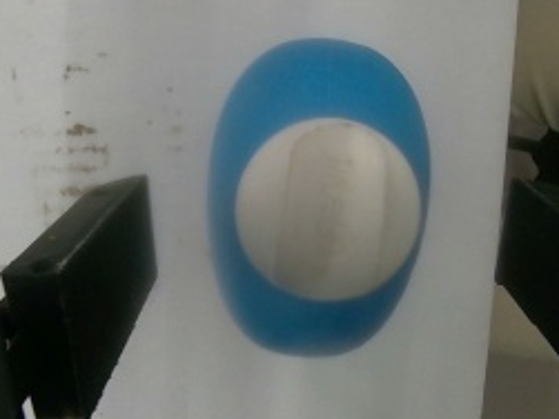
(1) Estimate depth: pixel column 56, row 324. Measure in centimetres. Reply in plain English.
Solution: The estimated depth of pixel column 56, row 324 from the camera is 7.1 cm.
(2) Is pixel column 506, row 351 nearer to the point the photo was taken from than pixel column 424, row 27? Reply YES or NO.
Solution: NO.
(3) So how far away from us is pixel column 457, row 43 in this picture? Measure in centimetres. Reply in plain English.
Solution: Pixel column 457, row 43 lies at roughly 25.7 cm from the camera.
(4) Would you say pixel column 339, row 411 lies more than 10 cm from where the camera is? Reply YES or NO.
Solution: YES.
